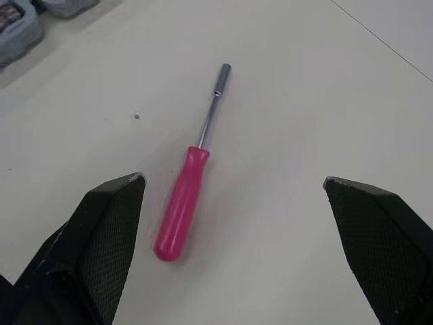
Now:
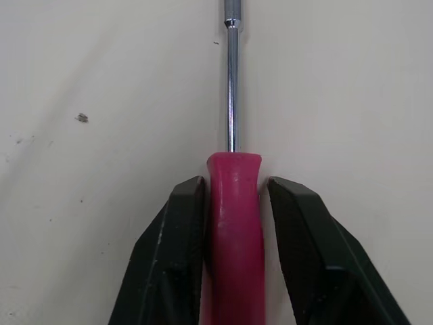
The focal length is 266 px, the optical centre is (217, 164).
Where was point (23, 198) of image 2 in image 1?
[101, 145]
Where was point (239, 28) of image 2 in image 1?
[220, 96]
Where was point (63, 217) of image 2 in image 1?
[117, 158]
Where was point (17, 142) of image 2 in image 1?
[105, 120]
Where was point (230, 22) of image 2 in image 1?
[216, 92]
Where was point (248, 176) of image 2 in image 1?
[205, 161]
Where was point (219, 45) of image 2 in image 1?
[210, 100]
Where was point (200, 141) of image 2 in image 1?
[189, 142]
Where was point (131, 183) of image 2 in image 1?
[152, 152]
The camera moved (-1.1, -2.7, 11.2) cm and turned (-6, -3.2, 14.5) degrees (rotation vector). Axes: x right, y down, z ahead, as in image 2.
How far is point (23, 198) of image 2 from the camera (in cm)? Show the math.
In image 1: (101, 145)
Lens distortion: small
With the camera's turn undone = (101, 145) rotated by (6, 3.2, -14.5) degrees = (113, 145)
Shift in x = 113 - 23 = 90 px
Pixels from centre = 113 - 217 = -104 px
Depth = (focal length * move right - pixels from centre * move ahead) / shift = (266 * (-1.1) - (-104) * 11.2) / 90 = (-292.6 - (-1164.8)) / 90 = 872.2 / 90 = 9.7 cm
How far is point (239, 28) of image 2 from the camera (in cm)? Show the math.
In image 1: (220, 96)
Lens distortion: small
With the camera's turn undone = (220, 96) rotated by (6, 3.2, -14.5) degrees = (214, 65)
Shift in y = 65 - 28 = 37 px
Pixels from centre = 65 - 164 = -99 px
Depth = (focal length * move down - pixels from centre * move ahead) / shift = (266 * (-2.7) - (-99) * 11.2) / 37 = (-718.2 - (-1108.8)) / 37 = 390.6 / 37 = 10.6 cm
